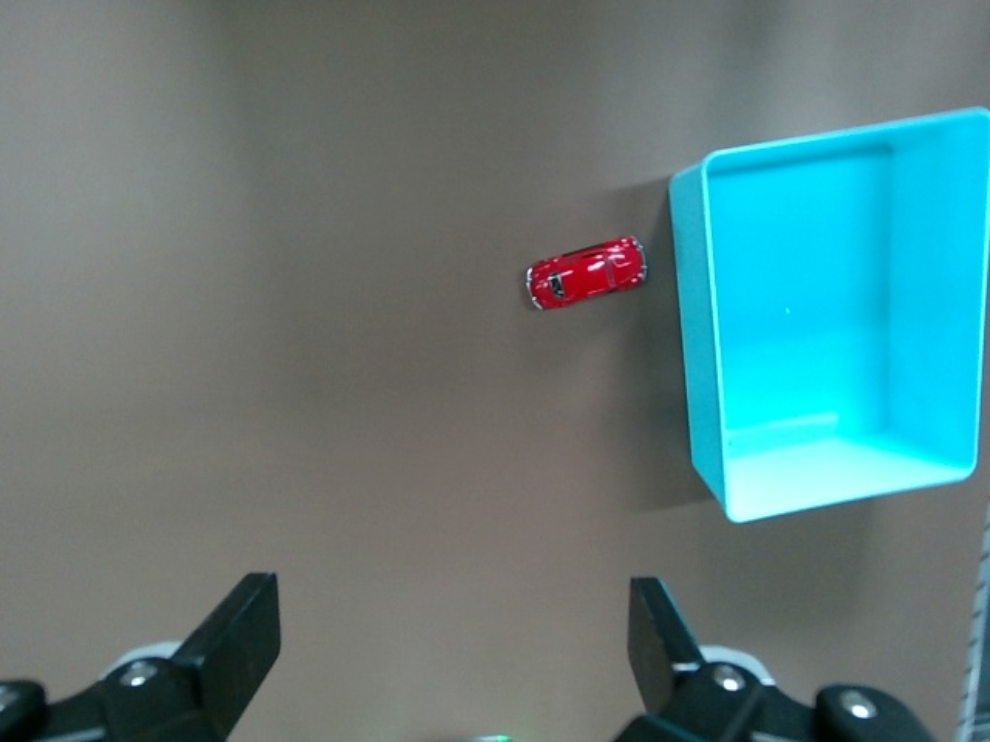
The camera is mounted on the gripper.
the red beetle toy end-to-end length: 11.0 centimetres.
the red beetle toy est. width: 4.4 centimetres.
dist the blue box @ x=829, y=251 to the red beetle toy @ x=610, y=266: 23.1 centimetres.
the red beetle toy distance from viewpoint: 54.5 centimetres.
